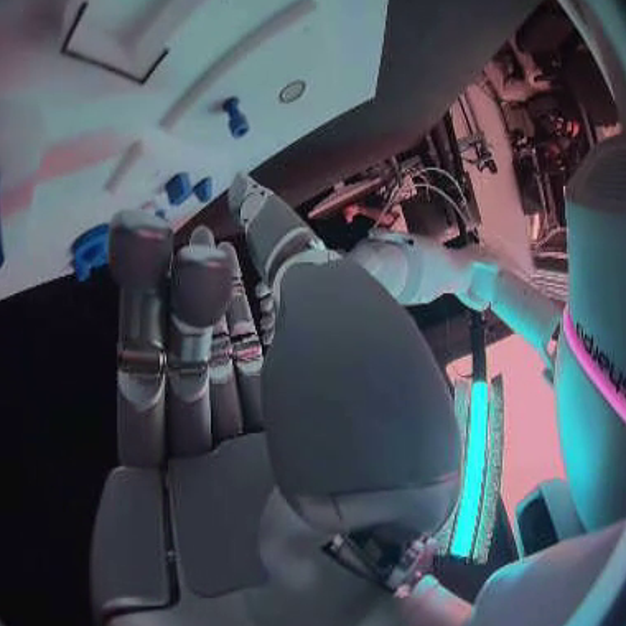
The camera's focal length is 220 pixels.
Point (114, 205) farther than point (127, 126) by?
0.052 m

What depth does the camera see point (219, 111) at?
0.117 m

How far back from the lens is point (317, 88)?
0.149 m

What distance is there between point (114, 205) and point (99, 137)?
0.080 m

